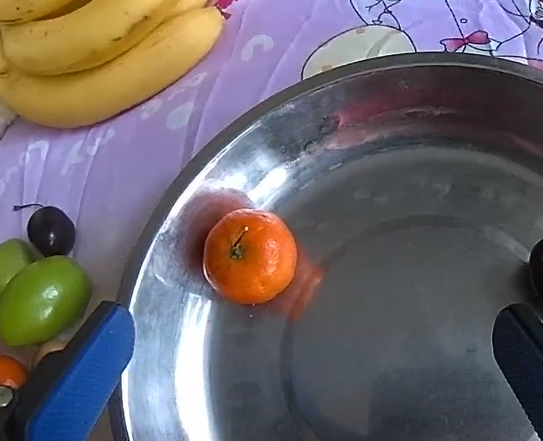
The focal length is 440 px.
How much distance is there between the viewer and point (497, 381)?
13.9cm

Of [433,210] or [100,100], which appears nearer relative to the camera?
[433,210]

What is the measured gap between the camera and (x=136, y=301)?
0.166 metres

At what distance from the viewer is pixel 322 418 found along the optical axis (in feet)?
0.508

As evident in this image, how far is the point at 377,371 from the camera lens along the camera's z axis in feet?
0.512

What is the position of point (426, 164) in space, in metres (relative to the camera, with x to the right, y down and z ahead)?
(0.068, -0.024, 0.180)

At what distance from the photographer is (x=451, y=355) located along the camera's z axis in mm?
149

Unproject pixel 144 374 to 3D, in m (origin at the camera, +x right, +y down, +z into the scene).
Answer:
(-0.051, 0.061, 0.159)

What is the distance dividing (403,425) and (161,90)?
0.227 metres

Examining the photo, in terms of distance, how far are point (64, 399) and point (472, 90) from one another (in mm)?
177

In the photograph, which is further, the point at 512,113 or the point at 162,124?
the point at 162,124

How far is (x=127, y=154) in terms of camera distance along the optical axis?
238mm

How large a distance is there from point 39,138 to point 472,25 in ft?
0.933

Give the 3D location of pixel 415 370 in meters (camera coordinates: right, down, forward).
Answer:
(0.053, 0.058, 0.152)

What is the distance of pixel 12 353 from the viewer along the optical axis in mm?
210

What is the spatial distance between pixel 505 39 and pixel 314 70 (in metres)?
0.103

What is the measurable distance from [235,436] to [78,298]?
100 mm

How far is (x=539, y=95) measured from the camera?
0.145 meters

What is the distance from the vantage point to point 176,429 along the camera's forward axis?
157 mm

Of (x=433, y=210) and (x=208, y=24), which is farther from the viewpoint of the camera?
(x=208, y=24)

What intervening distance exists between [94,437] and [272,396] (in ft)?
0.303

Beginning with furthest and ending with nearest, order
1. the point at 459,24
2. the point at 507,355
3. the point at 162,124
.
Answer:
the point at 162,124, the point at 459,24, the point at 507,355

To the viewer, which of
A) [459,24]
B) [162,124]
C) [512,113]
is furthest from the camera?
[162,124]
